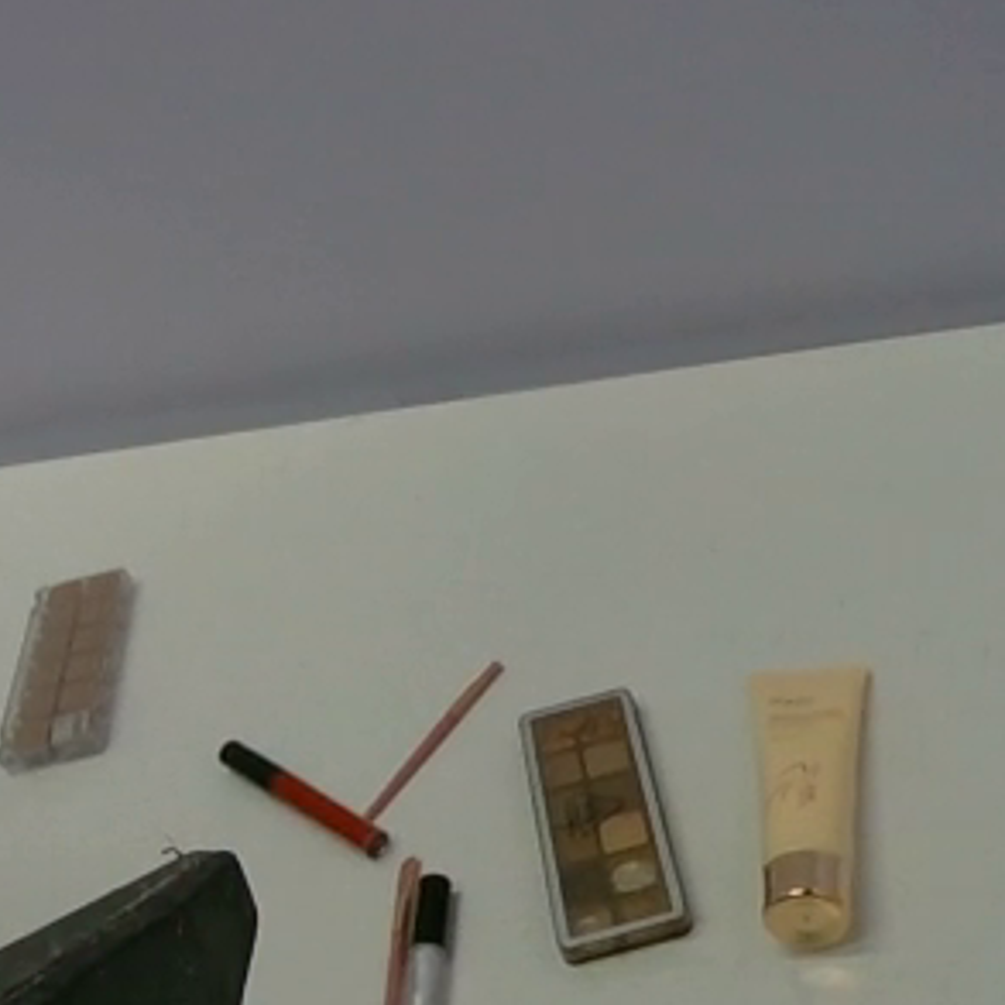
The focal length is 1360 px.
From the image, the width of the palette at (598, 807) is estimated at 51 mm.
For the beige tube at (804, 711), the width is 36 mm.
Measured from the camera, the black cap at (430, 927) is 534 mm away.
The camera sees the red gloss stick at (255, 766) at a depth of 610 mm.
